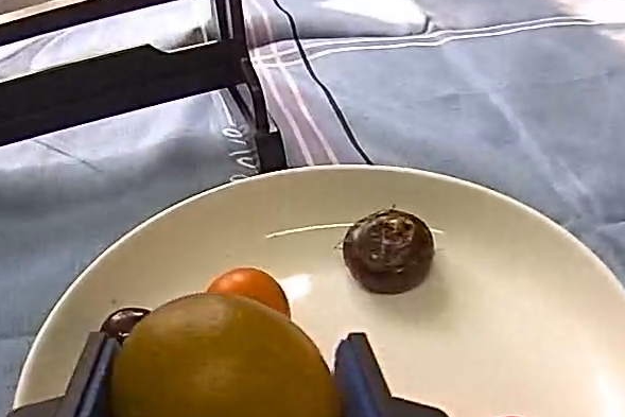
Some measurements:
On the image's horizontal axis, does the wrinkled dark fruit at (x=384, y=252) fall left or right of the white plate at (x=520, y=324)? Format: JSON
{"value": "left"}
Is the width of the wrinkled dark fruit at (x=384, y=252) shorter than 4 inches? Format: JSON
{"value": true}
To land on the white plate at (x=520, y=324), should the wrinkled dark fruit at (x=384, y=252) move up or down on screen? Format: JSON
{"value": "down"}
